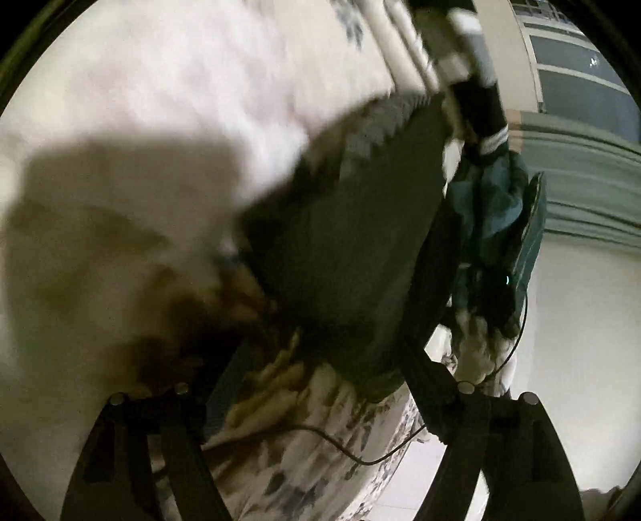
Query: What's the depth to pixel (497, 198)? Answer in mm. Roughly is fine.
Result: 434 millimetres
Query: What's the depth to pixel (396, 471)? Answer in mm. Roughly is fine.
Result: 616 millimetres
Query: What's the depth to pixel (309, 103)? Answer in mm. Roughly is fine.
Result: 122 millimetres
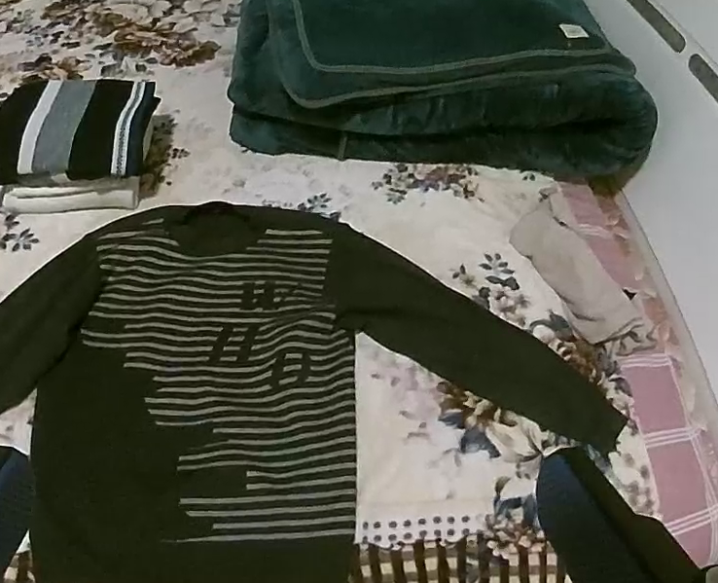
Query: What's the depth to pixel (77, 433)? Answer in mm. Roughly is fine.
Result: 698 millimetres
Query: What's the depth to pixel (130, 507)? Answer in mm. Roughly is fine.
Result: 652 millimetres
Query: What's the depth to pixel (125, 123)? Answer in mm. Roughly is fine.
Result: 917 millimetres
